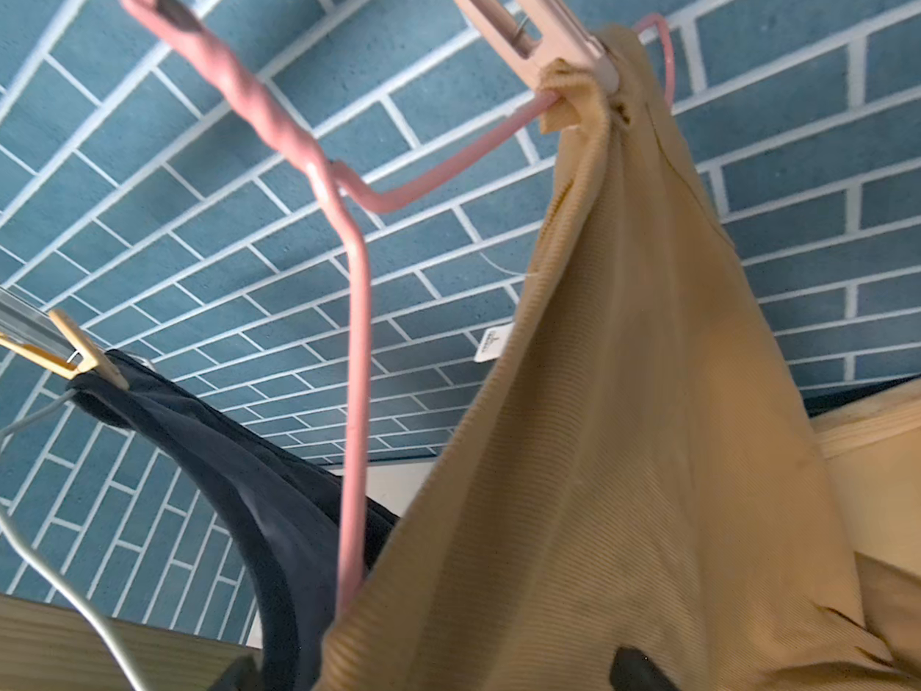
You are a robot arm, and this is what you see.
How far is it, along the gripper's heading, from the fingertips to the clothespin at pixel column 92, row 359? Measured along the approach axis, the fingertips are short of the clothespin at pixel column 92, row 359 by 216 millimeters.
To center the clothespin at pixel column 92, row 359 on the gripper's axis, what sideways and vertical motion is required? To line the gripper up with the clothespin at pixel column 92, row 359 in its own frame, it should move 207 millimeters to the left and 33 millimeters down.
